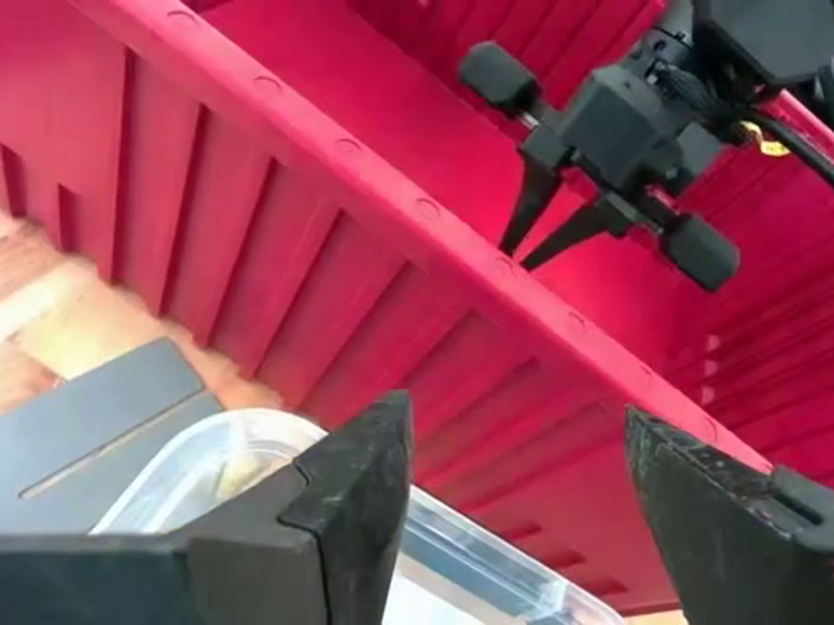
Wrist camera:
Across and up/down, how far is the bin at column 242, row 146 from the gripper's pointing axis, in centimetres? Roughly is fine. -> Left by 9 cm and up by 4 cm
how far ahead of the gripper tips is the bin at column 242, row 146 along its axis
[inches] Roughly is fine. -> 4 in
